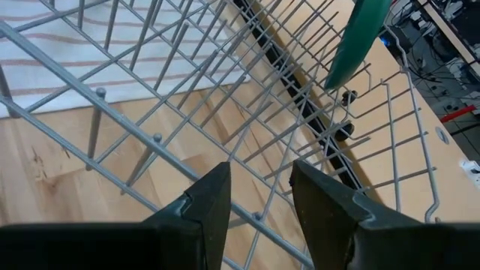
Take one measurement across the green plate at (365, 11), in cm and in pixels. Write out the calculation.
Actual size ~ 4.3 cm
Edge pixels: (342, 37), (369, 49)
Apparent size = sqrt((369 - 342)**2 + (49 - 37)**2) = 30 px
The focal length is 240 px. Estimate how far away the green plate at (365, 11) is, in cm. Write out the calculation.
Distance = focal length * actual size / apparent size = 240 * 4.3 / 30 = 34.4 cm
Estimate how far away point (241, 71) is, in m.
0.433
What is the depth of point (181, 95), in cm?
34.3
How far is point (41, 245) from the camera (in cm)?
3.4
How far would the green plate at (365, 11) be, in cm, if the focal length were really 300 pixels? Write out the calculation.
Distance = focal length * actual size / apparent size = 300 * 4.3 / 30 = 43.0 cm
